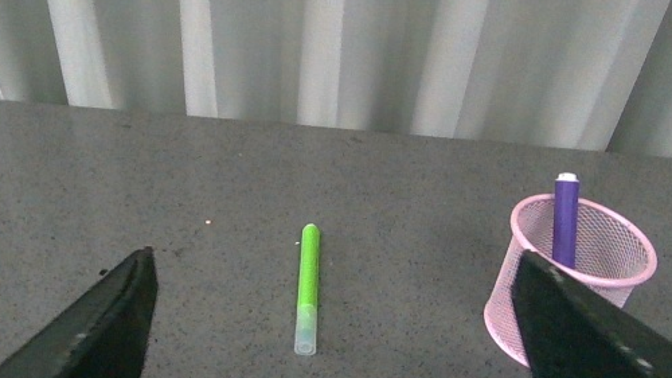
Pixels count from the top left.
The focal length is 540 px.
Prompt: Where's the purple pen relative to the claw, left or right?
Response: Looks like right.

